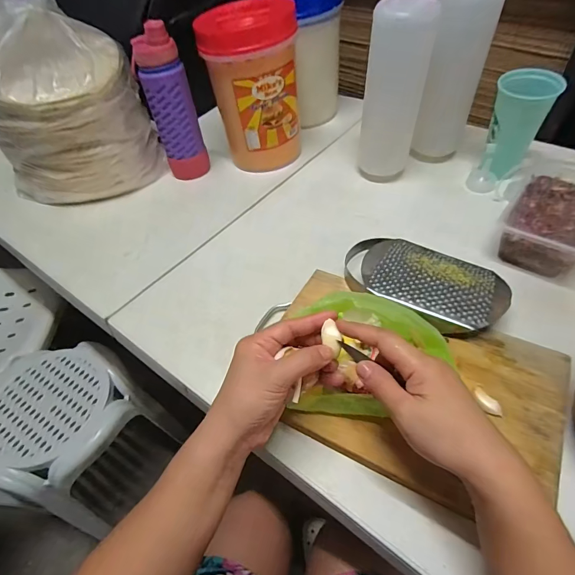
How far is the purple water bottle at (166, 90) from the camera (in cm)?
64.6
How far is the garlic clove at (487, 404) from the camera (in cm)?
38.6
